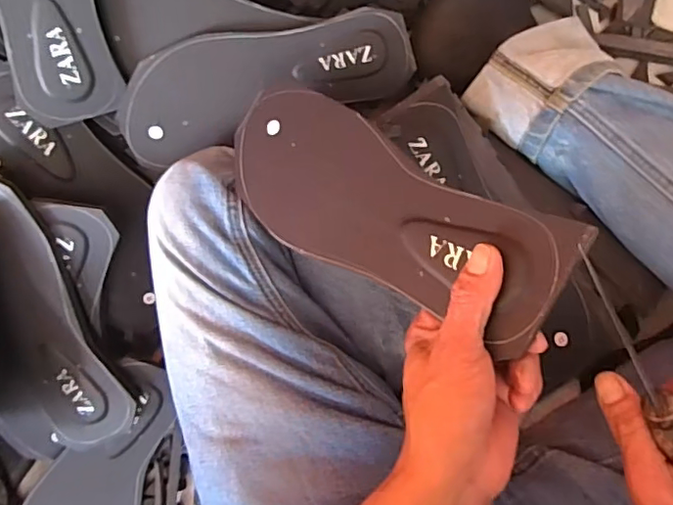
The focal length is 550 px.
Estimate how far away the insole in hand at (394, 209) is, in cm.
34.8
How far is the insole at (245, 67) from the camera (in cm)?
47.1
